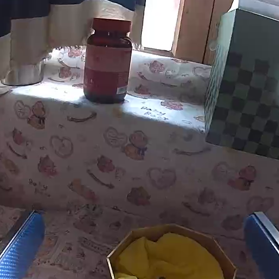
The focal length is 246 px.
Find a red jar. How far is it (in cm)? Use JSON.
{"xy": [108, 61], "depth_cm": 27.2}
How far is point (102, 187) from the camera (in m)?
0.320
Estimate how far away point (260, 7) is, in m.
0.198
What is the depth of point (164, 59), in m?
0.364
